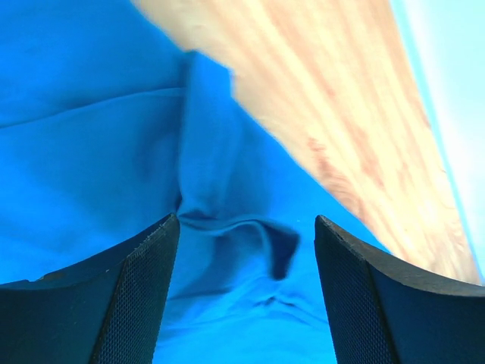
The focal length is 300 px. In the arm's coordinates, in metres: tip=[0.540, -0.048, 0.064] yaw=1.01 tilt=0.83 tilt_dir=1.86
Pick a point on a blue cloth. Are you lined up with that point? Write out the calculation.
Blue cloth: at (125, 132)
Going straight down, the gripper lands at: (206, 202)
Error right in the picture: about -0.043 m
Error up in the picture: about 0.044 m
Picture right, in the arm's axes = (cos(yaw), sin(yaw)) = (cos(1.01), sin(1.01)) = (0.532, 0.847)
Picture up, in the arm's axes = (-sin(yaw), cos(yaw)) = (-0.847, 0.532)
Move = error right * picture right + error up * picture up = -0.043 * (0.532, 0.847) + 0.044 * (-0.847, 0.532) = (-0.060, -0.013) m
New position = tip + move = (0.540, -0.048) + (-0.060, -0.013) = (0.480, -0.061) m
Length of the move = sqrt((-0.060)^2 + (-0.013)^2) = 0.061 m
Lined up (within 0.02 m)? 0.061 >= 0.02, so no
